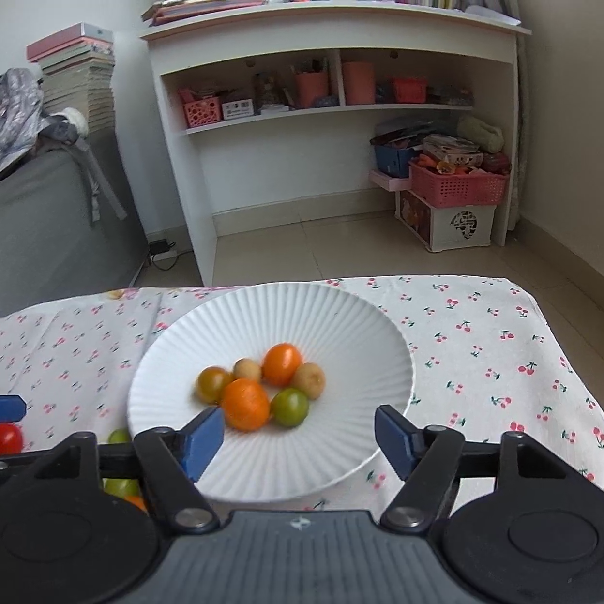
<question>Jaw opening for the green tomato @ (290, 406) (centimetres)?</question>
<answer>About 2.8 cm</answer>
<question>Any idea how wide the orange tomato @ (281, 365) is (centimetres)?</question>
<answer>About 2.7 cm</answer>
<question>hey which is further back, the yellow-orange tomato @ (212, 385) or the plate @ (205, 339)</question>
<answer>The plate</answer>
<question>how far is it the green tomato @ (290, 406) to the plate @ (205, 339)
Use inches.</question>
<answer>About 4.3 in</answer>
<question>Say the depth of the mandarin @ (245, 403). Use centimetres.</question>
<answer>About 24.1 cm</answer>
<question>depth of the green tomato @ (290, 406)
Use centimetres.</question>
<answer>About 24.7 cm</answer>
